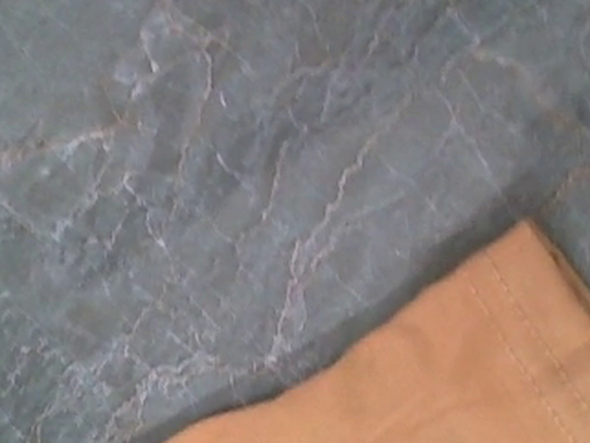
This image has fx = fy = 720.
Please tell me the depth of point x=326, y=68 as seen from the camera. Measure in mm. Number only. 165
What depth would a depth sensor at the camera report for point x=195, y=265 (mm)? Number only. 183
Determine whether point x=173, y=214 is positioned at a distance of less than 90 millimeters from the camera. Answer yes or no. No.
distance from camera to point x=585, y=122 (mm)? Number only. 145
From the camera, how far is point x=217, y=418 (mm)? Number only. 183
